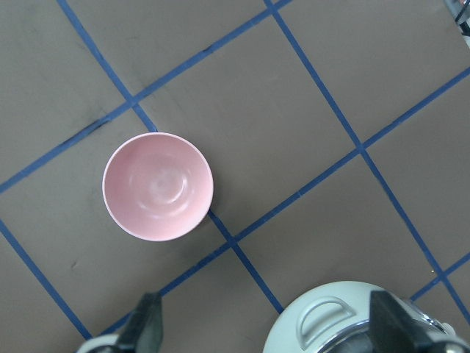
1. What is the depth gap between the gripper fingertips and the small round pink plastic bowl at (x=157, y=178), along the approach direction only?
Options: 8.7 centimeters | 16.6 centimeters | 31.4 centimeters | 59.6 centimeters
31.4 centimeters
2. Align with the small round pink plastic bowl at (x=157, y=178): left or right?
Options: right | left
left
